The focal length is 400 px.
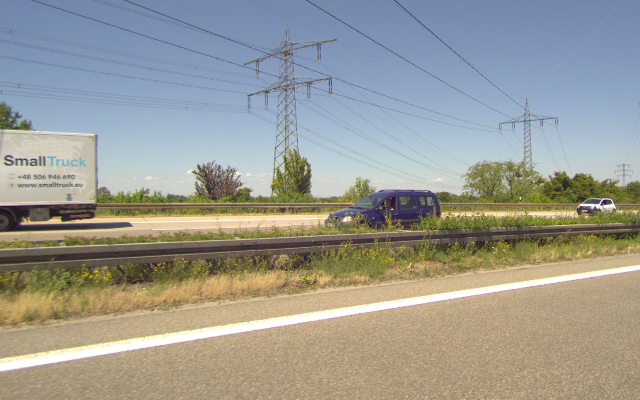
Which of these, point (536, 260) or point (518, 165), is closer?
point (536, 260)

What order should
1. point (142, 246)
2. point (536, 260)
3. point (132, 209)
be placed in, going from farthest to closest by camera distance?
1. point (132, 209)
2. point (536, 260)
3. point (142, 246)

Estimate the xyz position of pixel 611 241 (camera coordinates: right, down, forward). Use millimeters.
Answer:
(8251, 1127, 11337)

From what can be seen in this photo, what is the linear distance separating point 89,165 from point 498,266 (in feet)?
48.1

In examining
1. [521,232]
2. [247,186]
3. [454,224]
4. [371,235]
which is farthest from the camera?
[247,186]

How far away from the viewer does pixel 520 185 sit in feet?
194

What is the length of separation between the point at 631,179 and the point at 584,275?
72263mm

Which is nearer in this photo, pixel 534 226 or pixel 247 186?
pixel 534 226

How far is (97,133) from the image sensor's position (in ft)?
51.2

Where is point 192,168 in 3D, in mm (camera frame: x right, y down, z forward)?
(-9758, -2338, 31049)

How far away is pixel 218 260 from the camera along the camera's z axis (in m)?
6.94

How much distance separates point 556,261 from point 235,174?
27401 mm

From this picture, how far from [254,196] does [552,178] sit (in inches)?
1562

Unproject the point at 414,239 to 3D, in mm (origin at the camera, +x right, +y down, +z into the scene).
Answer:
(2066, 837, 8821)

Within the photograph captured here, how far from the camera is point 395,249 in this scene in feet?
27.5

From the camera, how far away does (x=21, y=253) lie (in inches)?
217

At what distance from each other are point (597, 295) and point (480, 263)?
273 cm

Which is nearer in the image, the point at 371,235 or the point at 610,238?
the point at 371,235

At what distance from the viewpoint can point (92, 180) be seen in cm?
1560

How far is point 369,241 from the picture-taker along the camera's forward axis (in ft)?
26.9

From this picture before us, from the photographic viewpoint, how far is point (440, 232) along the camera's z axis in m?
9.23

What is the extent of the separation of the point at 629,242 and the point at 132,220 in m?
18.6

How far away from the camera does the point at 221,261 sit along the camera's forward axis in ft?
22.6
